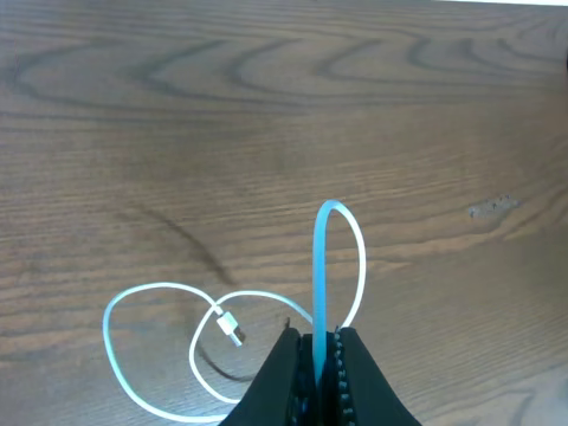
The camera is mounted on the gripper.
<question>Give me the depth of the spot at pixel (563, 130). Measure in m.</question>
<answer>0.531 m</answer>
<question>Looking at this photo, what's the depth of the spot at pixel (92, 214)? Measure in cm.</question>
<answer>36.2 cm</answer>
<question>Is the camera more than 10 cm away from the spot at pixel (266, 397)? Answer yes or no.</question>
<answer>no</answer>
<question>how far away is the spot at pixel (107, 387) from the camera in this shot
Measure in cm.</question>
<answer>33.2 cm</answer>
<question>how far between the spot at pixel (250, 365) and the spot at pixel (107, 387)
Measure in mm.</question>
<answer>119 mm</answer>
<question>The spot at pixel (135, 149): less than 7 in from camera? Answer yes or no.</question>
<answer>no</answer>
